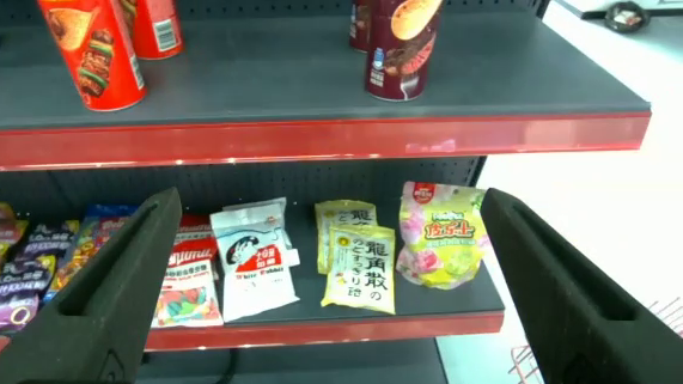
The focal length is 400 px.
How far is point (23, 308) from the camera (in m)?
0.724
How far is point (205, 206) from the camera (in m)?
0.900
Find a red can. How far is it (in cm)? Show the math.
Position in the image: (89, 30)
Endpoints: (65, 61), (128, 35)
Size in pixels = √((128 - 65)² + (61 - 35)²) = 68 px
Physical size ≈ 6.5 cm
Depth = focal length × physical size / size in pixels = 400 × 6.5 / 68 = 38.2 cm
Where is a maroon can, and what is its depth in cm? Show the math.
Position in the image: (404, 18)
Endpoints: (368, 47), (432, 51)
Size in pixels = √((432 - 368)² + (51 - 47)²) = 64 px
Physical size ≈ 6.6 cm
Depth = focal length × physical size / size in pixels = 400 × 6.6 / 64 = 41.2 cm
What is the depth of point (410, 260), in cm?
75.6
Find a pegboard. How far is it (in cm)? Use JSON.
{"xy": [52, 195], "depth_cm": 86.5}
